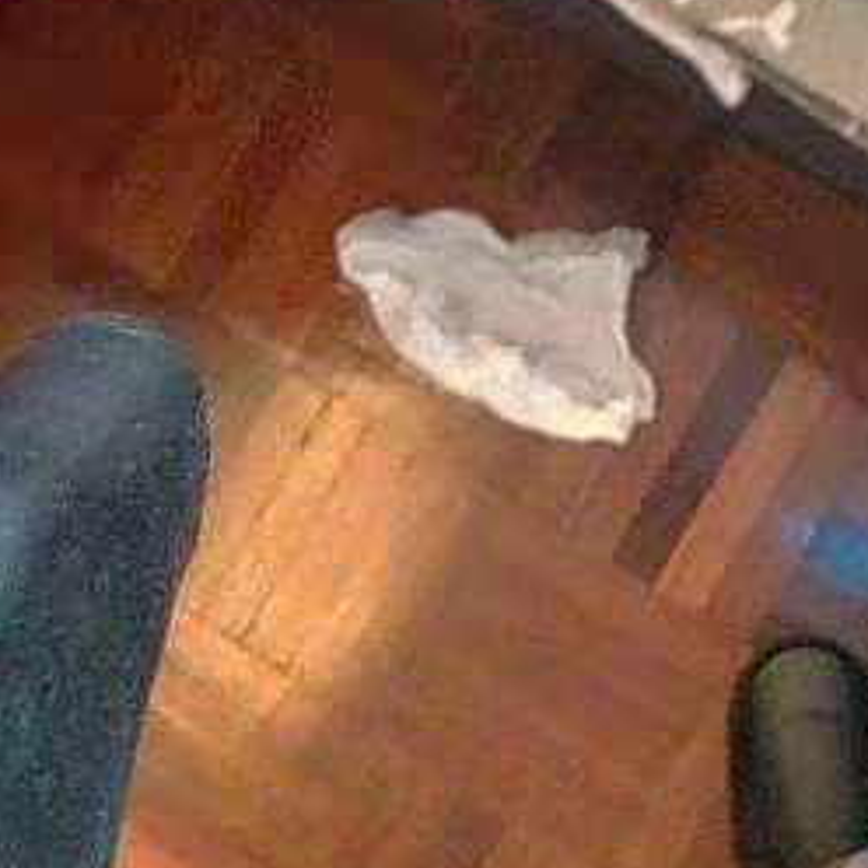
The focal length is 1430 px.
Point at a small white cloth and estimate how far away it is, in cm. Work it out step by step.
Location: (512, 323)
Opposite edges: (487, 406), (503, 236)
Size in the image = sqrt((503 - 487)^2 + (406 - 236)^2) = 171 px
Actual size ≈ 8.2 cm
Depth = focal length * actual size / size in the image = 1430 * 8.2 / 171 = 68.6 cm
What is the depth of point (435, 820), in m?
0.67
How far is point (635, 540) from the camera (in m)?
0.67
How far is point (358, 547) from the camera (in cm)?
68.8
